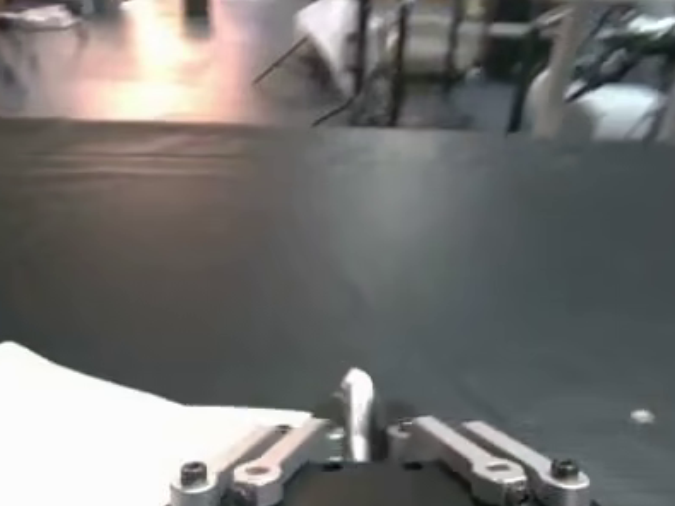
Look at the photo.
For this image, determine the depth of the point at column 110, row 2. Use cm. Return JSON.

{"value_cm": 474.9}

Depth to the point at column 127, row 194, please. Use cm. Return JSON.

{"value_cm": 37.5}

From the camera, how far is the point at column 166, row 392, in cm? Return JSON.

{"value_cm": 23.4}

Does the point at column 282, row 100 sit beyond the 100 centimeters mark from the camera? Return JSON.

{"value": true}

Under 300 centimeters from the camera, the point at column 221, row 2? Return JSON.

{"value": false}

